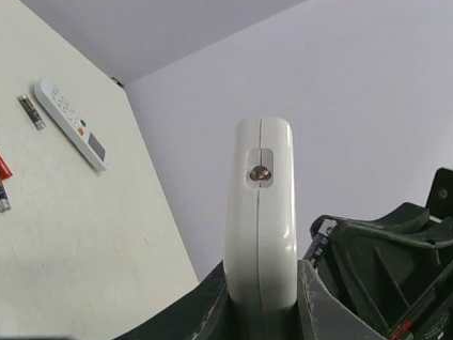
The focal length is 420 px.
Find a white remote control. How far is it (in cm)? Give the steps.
Position in the image: (46, 92)
Edge pixels: (37, 81), (106, 166)
Apparent size = √((106 − 37)² + (166 − 81)²) = 109 px
Actual size ≈ 13.9 cm
Distance from the camera = focal length × actual size / apparent size = 420 × 13.9 / 109 = 53.6 cm
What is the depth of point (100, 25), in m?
0.760
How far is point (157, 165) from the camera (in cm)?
92.9
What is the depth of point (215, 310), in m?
0.093
